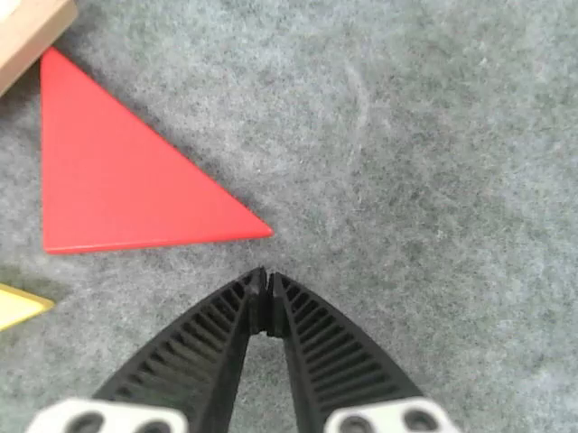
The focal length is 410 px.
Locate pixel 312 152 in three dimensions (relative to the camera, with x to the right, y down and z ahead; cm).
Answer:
(0.5, -2.3, 14.3)

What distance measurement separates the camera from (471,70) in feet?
0.506

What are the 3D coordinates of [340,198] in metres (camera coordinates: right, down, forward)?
(0.015, -0.006, 0.143)

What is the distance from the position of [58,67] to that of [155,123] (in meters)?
0.032

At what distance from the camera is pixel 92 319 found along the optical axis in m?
0.129

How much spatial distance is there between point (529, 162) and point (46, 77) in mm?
169

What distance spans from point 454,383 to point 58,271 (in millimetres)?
137

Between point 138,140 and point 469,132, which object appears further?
point 469,132

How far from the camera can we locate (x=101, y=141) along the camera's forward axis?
0.411 feet

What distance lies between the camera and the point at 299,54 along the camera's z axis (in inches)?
5.78

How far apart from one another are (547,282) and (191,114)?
0.142 metres

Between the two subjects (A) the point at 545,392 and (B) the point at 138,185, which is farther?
(A) the point at 545,392

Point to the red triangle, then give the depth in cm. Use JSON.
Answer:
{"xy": [113, 185], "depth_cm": 12.4}

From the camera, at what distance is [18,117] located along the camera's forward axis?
0.131m

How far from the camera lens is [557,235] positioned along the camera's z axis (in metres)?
0.153

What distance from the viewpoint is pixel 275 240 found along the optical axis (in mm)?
138

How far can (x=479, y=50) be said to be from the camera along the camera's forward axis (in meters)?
0.155
